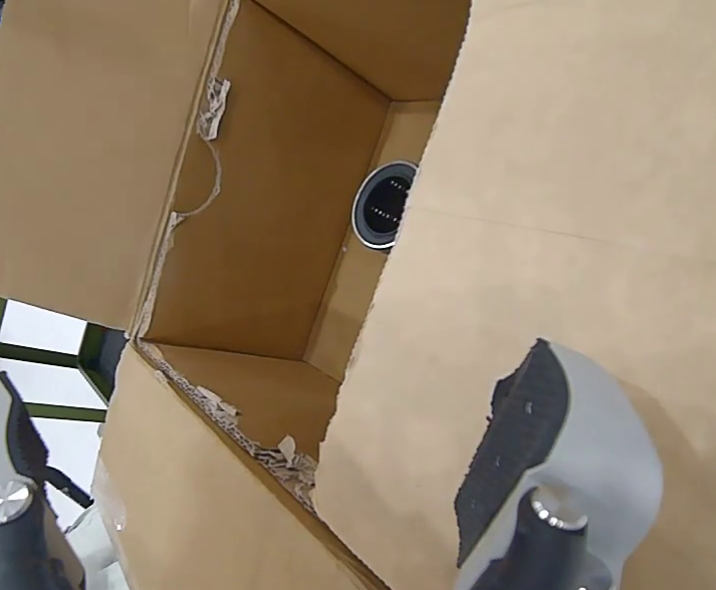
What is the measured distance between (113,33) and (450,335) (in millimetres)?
279

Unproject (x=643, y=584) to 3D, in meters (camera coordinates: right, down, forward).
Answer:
(0.063, 0.063, 0.104)

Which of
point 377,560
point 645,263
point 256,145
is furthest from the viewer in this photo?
point 256,145

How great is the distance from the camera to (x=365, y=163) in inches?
15.45

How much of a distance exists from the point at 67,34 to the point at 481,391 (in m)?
0.31

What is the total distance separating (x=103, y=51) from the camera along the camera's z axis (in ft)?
0.92

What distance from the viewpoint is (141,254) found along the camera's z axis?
0.29 meters

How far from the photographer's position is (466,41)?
6.32 inches

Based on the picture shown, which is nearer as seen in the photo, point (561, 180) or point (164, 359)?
point (561, 180)

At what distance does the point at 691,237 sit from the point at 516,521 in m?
0.08

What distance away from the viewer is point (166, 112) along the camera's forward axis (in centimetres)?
29.0

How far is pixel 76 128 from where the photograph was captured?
0.28 metres

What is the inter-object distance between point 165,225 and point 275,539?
20.4 centimetres

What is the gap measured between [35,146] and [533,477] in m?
0.33

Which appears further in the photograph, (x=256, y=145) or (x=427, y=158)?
(x=256, y=145)

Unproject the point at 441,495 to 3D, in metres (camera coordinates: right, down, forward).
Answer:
(0.023, 0.057, 0.135)

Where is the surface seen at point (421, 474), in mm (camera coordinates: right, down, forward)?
(18, 53, 141)

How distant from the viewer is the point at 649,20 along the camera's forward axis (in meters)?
0.12

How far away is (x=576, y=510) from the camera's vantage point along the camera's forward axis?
0.239 ft

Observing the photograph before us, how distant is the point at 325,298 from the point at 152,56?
0.21m

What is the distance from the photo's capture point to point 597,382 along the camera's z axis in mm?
91

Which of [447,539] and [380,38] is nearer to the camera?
[447,539]

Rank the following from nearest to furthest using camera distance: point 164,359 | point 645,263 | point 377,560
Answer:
point 645,263 < point 377,560 < point 164,359
